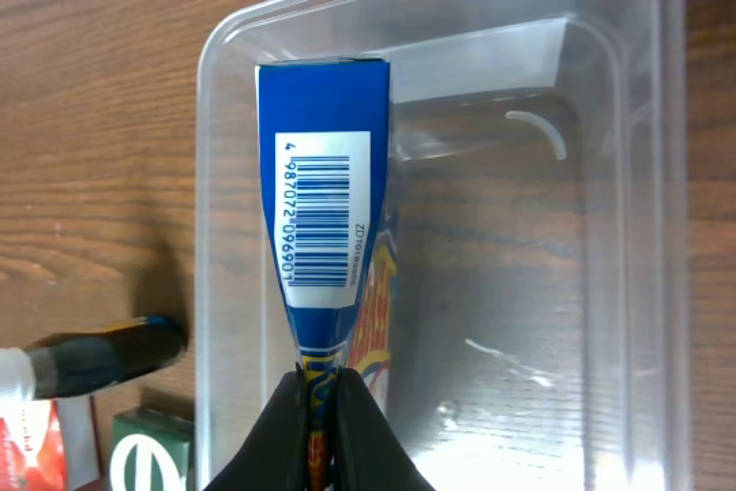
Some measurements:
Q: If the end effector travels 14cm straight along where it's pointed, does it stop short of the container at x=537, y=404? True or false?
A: false
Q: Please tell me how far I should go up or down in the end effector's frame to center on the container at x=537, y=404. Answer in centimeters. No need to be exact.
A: 7cm down
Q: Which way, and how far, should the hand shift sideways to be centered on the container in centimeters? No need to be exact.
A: 9cm to the right
